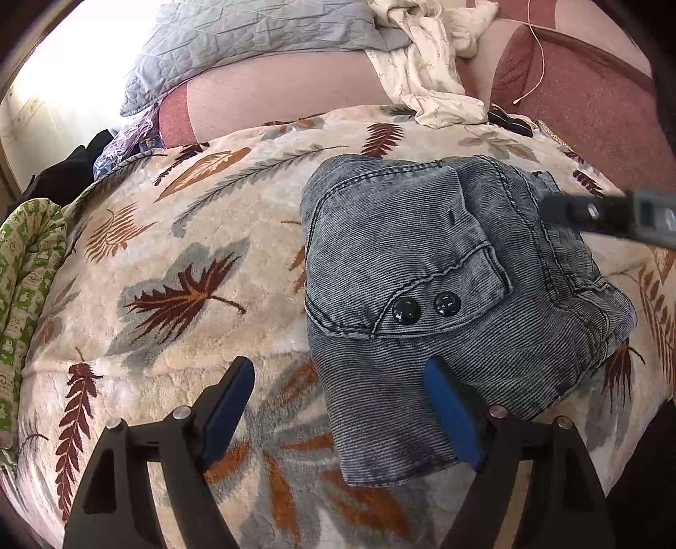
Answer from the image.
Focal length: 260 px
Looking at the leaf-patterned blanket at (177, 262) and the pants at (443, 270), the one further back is the leaf-patterned blanket.
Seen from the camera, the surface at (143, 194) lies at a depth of 0.348m.
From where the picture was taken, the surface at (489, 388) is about 0.096m away.
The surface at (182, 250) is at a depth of 0.232m.
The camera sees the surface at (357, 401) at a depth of 0.107m.
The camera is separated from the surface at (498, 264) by 0.115m.
